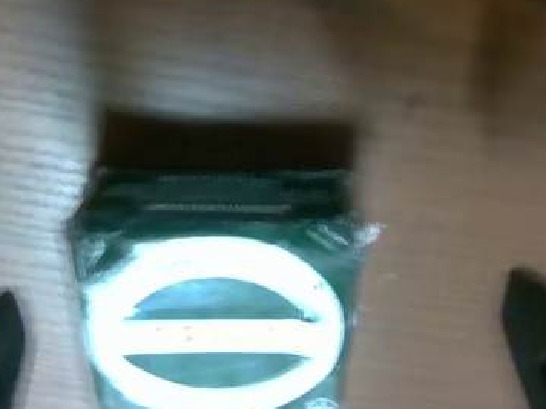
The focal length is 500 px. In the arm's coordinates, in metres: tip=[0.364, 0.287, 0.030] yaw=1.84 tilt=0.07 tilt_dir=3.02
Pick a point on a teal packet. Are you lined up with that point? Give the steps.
Teal packet: at (218, 256)
Where the gripper would land: (248, 293)
Offset right in the picture ≈ -0.006 m
Offset up in the picture ≈ 0.009 m
Picture right, in the arm's axes = (cos(yaw), sin(yaw)) = (cos(1.84), sin(1.84)) = (-0.266, 0.964)
Picture up, in the arm's axes = (-sin(yaw), cos(yaw)) = (-0.964, -0.266)
Move = offset right × picture right + offset up × picture up = -0.006 × (-0.266, 0.964) + 0.009 × (-0.964, -0.266) = (-0.007, -0.008) m
Goal = tip + move = (0.364, 0.287) + (-0.007, -0.008) = (0.357, 0.279) m
Length of the move = √((-0.007)² + (-0.008)²) = 0.011 m
Lined up (within 0.02 m)? 0.011 < 0.02, so yes
